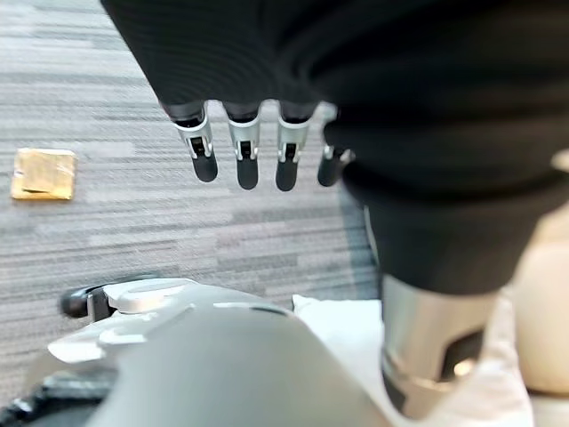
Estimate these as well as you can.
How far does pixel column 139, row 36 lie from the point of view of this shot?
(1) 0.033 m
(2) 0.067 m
2
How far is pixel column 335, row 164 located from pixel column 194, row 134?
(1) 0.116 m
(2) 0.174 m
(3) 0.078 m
3
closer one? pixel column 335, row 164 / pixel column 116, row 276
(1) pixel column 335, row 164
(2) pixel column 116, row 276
1
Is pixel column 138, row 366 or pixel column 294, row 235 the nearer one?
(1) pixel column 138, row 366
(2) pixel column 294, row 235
1
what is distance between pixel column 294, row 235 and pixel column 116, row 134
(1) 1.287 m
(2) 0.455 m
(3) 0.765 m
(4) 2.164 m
2
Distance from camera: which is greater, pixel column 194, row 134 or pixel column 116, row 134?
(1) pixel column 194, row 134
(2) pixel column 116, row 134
2
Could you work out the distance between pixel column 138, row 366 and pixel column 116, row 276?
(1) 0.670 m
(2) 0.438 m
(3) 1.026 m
2
